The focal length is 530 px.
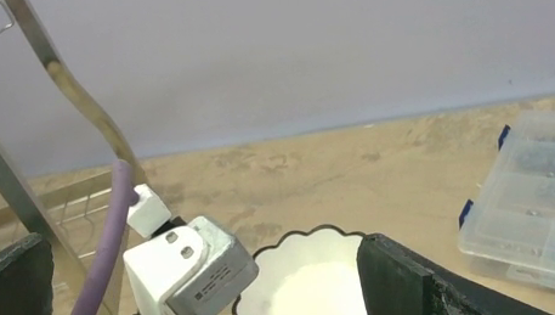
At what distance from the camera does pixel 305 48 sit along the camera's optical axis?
72.0 centimetres

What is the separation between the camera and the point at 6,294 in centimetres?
10.9

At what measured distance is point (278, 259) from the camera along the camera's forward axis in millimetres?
506

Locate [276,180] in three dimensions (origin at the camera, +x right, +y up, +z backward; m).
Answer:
(-0.004, -0.031, -0.697)

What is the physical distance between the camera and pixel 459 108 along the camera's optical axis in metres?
0.735

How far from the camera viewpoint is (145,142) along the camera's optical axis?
858 millimetres

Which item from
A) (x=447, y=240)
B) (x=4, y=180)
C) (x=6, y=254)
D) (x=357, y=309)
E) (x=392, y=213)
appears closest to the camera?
(x=6, y=254)

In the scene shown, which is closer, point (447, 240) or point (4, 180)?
point (4, 180)

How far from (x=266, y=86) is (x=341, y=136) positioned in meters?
0.129

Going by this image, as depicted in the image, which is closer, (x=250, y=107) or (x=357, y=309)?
(x=357, y=309)

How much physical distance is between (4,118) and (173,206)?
39.9 cm

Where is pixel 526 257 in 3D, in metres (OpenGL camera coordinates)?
(0.204, -0.083, -0.458)

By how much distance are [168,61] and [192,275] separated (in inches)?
22.97

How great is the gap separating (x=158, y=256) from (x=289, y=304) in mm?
277

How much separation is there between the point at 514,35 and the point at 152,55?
0.469 meters

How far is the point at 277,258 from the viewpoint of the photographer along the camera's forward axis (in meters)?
0.505

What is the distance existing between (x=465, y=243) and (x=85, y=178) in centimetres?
61.6

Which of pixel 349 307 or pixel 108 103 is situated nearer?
pixel 349 307

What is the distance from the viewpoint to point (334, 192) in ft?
2.113

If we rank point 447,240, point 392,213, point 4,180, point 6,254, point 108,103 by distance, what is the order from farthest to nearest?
point 108,103 > point 392,213 > point 447,240 > point 4,180 > point 6,254

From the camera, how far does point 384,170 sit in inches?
25.66

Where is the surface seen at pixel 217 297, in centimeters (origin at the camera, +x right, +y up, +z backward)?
(-2.7, -6.4, -23.6)

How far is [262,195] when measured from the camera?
0.680 m
